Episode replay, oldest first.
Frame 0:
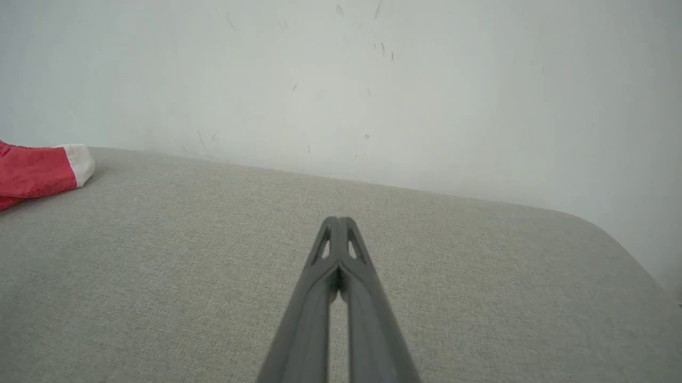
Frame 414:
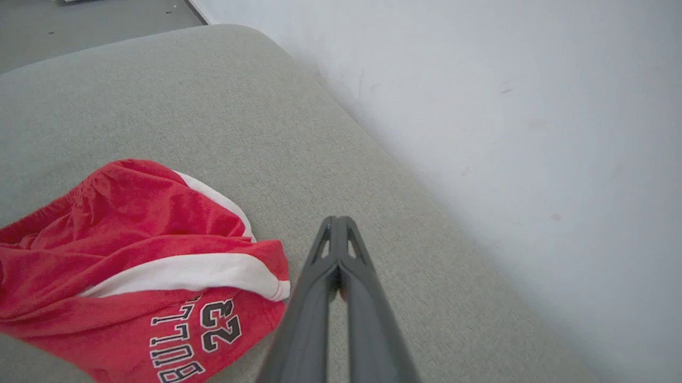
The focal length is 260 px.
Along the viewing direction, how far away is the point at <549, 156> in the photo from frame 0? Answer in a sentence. It's 48.7cm away.
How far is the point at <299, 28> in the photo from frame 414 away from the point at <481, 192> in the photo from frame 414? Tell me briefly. 56.7cm or so.
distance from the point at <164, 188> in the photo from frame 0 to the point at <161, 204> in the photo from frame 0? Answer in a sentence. I'd say 5.6cm.
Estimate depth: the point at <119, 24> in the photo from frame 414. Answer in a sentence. Its depth is about 116.9cm.
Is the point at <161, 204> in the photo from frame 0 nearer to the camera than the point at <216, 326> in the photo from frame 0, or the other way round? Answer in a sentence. The point at <216, 326> in the photo from frame 0 is nearer the lens.
